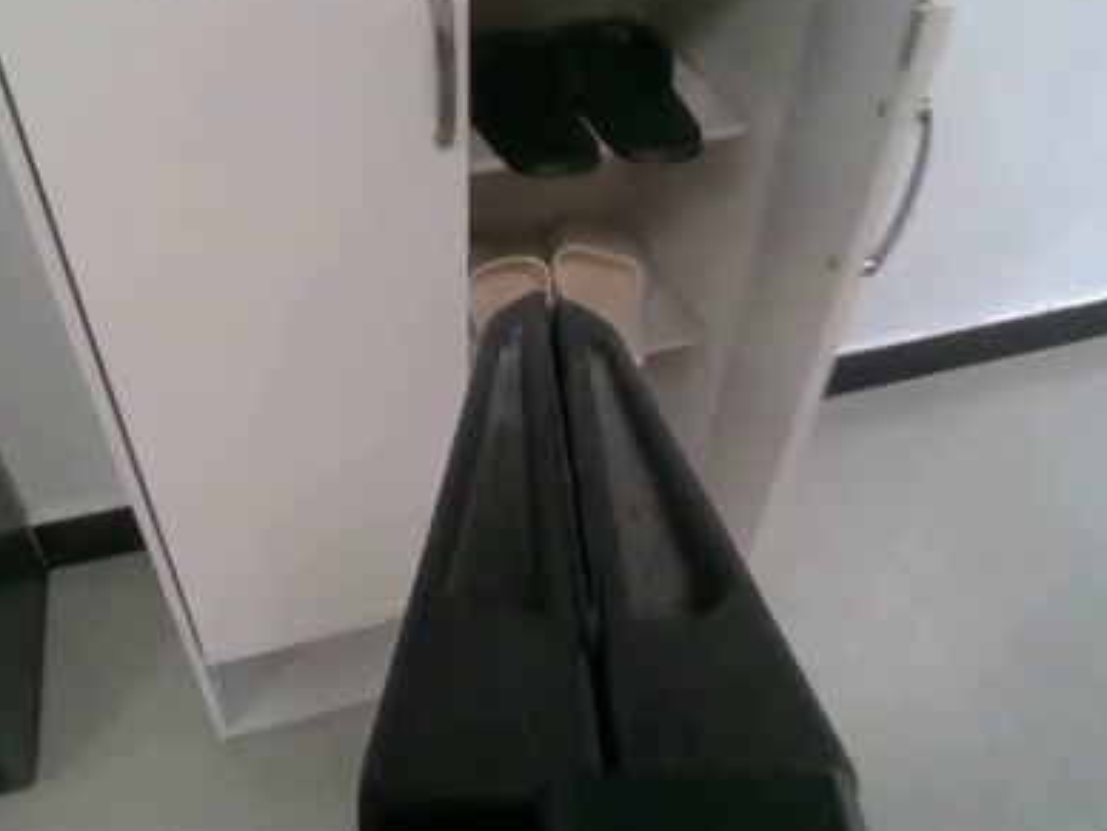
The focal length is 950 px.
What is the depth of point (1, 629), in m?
0.876
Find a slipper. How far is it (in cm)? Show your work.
Pixel: (631, 104)
Opposite edges: (580, 112), (673, 75)
Apparent span = √((673 - 580)² + (112 - 75)²) = 100 px
Real span ≈ 7.6 cm
Distance = focal length × real span / apparent span = 950 × 7.6 / 100 = 72.2 cm
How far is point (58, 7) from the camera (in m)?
0.451
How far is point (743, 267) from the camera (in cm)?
72.3
